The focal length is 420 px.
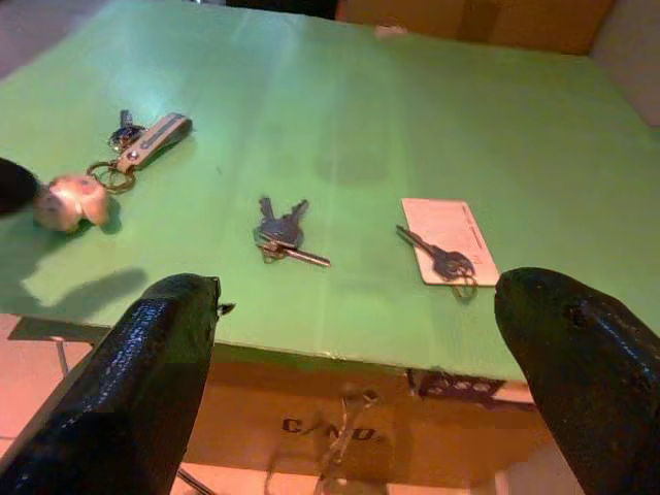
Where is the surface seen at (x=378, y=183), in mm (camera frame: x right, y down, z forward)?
(36, -45, 311)

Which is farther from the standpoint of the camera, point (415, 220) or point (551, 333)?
point (415, 220)

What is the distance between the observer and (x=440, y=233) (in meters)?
0.281

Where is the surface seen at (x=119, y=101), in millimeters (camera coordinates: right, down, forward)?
(-176, -118, 347)

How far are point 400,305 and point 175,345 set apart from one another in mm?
183

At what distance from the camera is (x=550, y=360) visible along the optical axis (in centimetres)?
8.1

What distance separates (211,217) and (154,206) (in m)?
0.039

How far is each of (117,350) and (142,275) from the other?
0.611ft

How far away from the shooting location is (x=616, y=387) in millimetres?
65

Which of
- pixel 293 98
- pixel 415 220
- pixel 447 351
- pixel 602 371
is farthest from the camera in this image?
pixel 293 98

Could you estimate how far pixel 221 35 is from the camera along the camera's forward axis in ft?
1.502

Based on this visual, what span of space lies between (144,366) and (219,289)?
0.045 meters

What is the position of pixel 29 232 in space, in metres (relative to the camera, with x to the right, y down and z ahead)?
(-0.178, -0.007, 0.246)

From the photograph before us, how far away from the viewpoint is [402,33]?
1.655ft

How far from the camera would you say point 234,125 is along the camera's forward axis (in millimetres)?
340

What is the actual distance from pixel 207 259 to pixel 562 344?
207 mm

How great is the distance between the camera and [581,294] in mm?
76

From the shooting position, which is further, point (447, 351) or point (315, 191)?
point (315, 191)

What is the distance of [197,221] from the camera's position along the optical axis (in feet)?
0.875

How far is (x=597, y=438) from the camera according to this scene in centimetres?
7.0

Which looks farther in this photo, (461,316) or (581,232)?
(581,232)

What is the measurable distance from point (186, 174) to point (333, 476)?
602 mm

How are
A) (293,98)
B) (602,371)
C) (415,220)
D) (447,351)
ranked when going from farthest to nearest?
(293,98)
(415,220)
(447,351)
(602,371)
